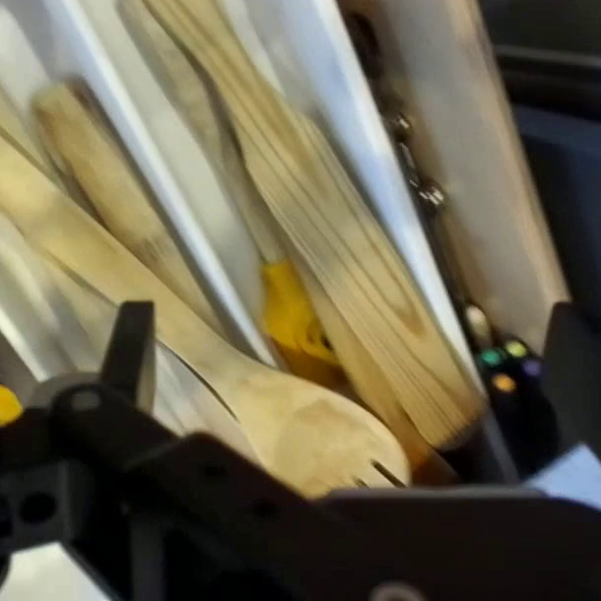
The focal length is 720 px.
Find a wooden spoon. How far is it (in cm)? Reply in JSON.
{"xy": [408, 370], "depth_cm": 37.4}
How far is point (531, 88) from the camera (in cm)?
32.1
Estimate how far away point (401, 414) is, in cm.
38.1
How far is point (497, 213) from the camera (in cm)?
33.8
